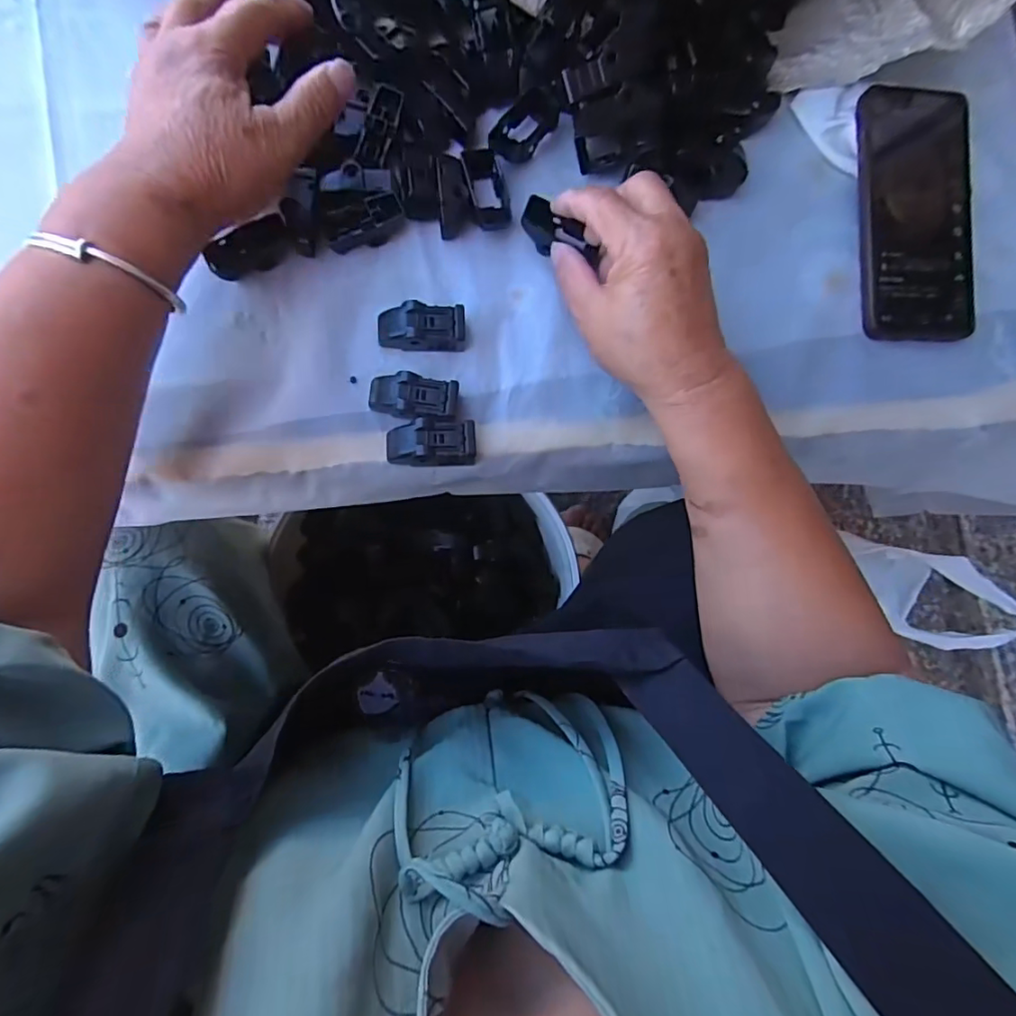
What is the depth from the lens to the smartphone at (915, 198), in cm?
36.9
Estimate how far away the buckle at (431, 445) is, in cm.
30.8
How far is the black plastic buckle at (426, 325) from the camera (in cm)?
31.6
